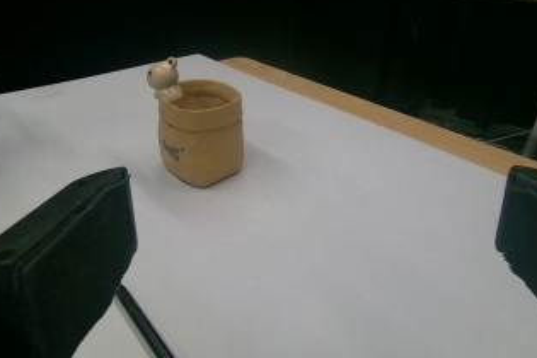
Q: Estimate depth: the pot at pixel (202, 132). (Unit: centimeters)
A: 31.2 centimeters
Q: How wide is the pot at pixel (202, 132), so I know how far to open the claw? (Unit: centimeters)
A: 7.4 centimeters
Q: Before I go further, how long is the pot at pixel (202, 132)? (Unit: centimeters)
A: 10.5 centimeters
